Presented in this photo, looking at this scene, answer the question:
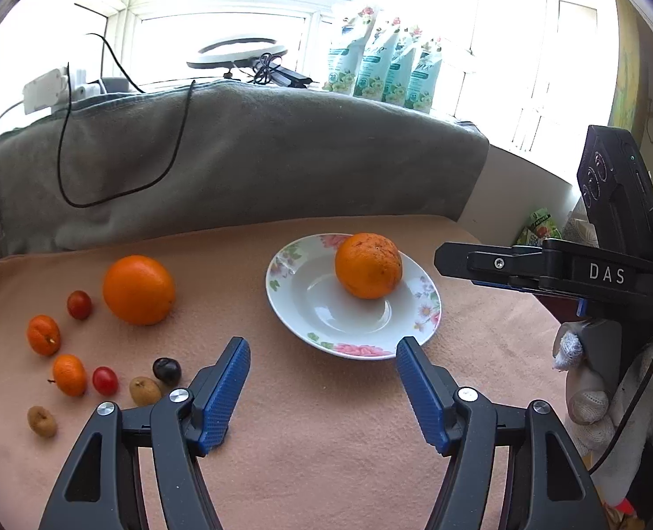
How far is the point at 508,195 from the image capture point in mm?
527

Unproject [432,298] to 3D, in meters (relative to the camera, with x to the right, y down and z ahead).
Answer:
(0.112, 0.035, 0.270)

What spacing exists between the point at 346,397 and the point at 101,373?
0.669 ft

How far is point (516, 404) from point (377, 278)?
201 millimetres

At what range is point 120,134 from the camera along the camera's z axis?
0.654 ft

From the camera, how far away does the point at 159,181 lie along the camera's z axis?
25.0 cm

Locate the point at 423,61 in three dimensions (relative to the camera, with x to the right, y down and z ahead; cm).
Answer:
(21.4, -44.9, 44.5)

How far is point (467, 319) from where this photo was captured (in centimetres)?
28.6

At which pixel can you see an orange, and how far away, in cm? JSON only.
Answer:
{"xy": [138, 289], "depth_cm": 19.1}

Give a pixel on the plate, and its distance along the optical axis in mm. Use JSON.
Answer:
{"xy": [422, 326], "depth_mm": 239}

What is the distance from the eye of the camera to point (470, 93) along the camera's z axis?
1082mm

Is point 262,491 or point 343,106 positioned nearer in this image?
point 262,491

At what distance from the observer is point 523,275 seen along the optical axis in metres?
0.098

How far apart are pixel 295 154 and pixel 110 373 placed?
29.5 centimetres

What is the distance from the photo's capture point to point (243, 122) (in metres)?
0.253

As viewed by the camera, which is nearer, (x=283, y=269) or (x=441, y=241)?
(x=283, y=269)

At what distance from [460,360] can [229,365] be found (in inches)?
9.16

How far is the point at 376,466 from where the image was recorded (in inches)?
5.99

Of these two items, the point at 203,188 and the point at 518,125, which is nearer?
the point at 203,188
